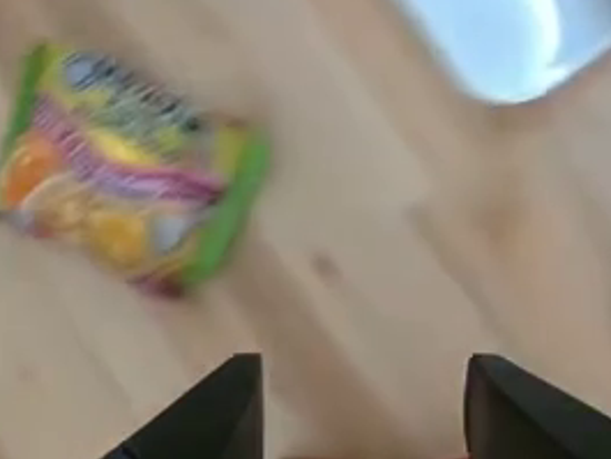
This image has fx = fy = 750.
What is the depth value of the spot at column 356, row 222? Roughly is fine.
40 centimeters
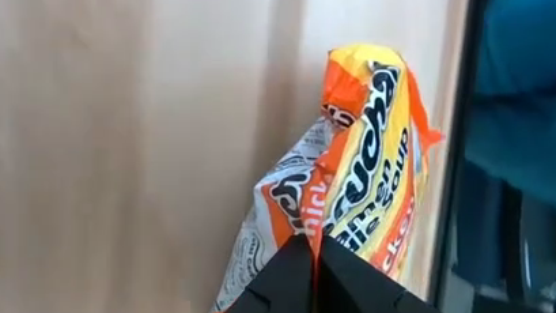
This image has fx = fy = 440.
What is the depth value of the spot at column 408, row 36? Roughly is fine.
22 centimeters
